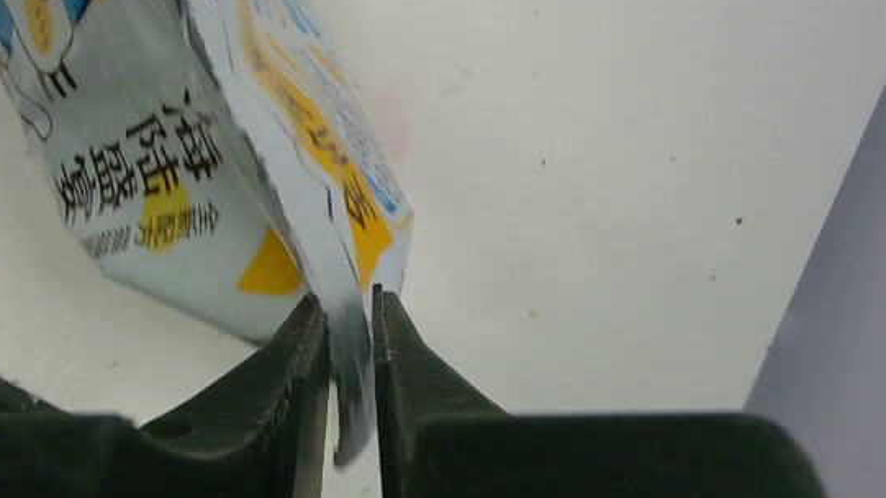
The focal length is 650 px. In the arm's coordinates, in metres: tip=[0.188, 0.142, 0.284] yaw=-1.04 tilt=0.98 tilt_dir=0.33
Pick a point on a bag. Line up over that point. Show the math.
Bag: at (148, 69)
Where the gripper would land: (353, 304)
Offset right in the image ≈ -0.048 m
Offset up in the image ≈ 0.063 m
Image right, in the arm's axes = (cos(yaw), sin(yaw)) = (cos(-1.04), sin(-1.04)) = (0.506, -0.862)
Image up, in the arm's axes = (-sin(yaw), cos(yaw)) = (0.862, 0.506)
Move = offset right × image right + offset up × image up = -0.048 × (0.506, -0.862) + 0.063 × (0.862, 0.506) = (0.030, 0.073) m
New position = tip + move = (0.188, 0.142) + (0.030, 0.073) = (0.218, 0.215) m
Distance to move = √(0.030² + 0.073²) = 0.079 m
Lined up already (within 0.02 m)? 0.079 ≥ 0.02, so no
